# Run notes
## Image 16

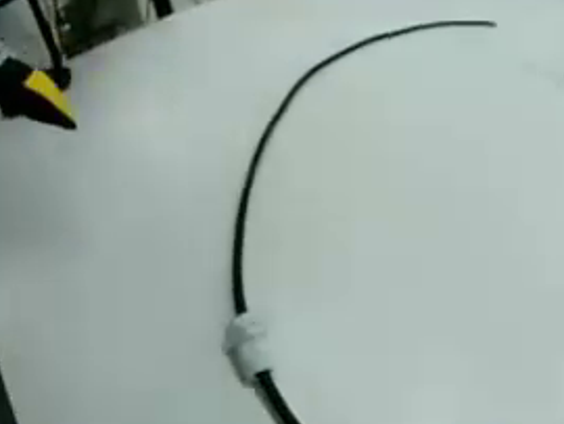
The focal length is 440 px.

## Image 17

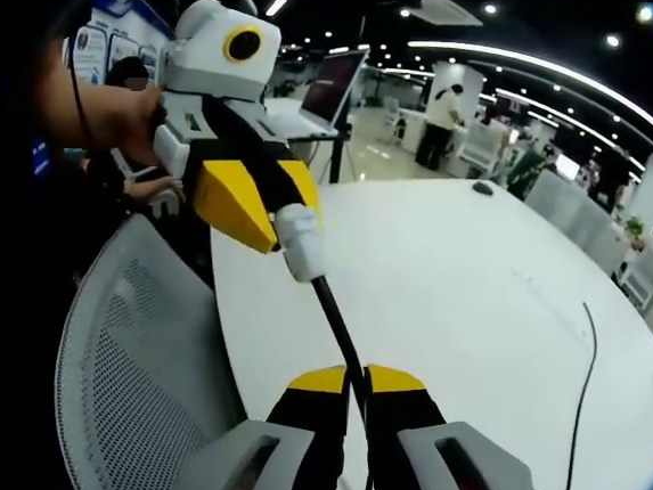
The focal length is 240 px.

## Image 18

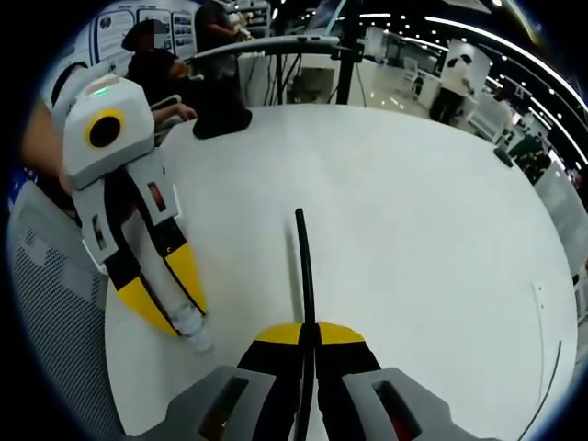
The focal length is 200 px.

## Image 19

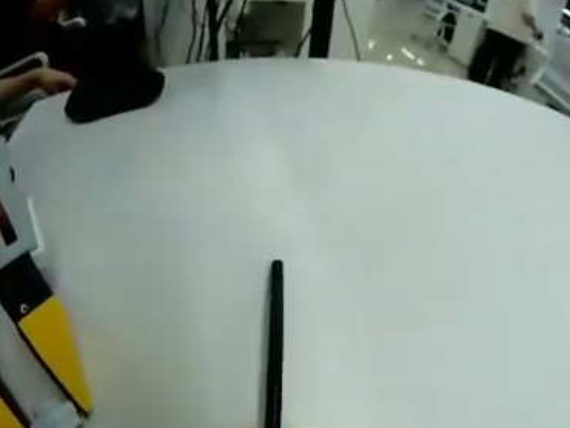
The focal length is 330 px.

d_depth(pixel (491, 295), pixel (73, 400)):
71 millimetres
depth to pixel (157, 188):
198 millimetres
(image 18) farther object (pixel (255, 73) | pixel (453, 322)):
pixel (255, 73)
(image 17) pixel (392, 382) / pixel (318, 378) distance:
29 millimetres
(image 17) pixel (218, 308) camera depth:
314 millimetres
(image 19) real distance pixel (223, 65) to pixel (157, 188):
216 millimetres
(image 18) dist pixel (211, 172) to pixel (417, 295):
253 millimetres
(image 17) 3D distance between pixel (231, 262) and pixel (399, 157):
3675 millimetres
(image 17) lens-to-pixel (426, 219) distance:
561 millimetres
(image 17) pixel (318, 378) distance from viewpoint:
85 millimetres
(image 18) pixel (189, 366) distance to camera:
99 millimetres
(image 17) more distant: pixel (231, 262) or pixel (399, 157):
pixel (399, 157)
